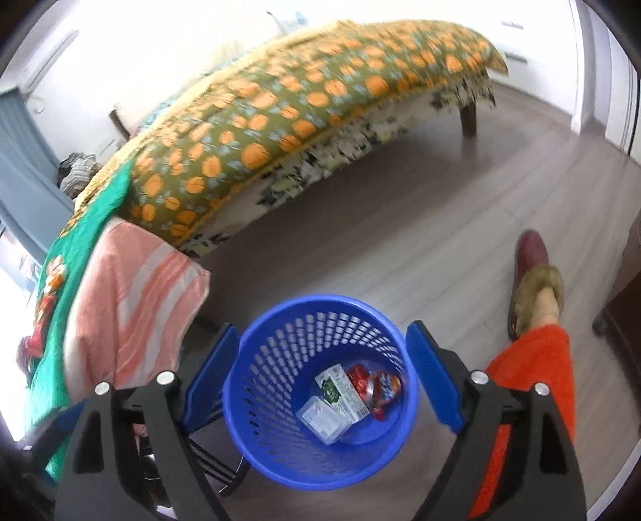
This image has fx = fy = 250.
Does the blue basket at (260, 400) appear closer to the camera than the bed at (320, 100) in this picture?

yes

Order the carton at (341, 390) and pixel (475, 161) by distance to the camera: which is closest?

the carton at (341, 390)

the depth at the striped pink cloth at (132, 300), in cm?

approx. 26.7 cm

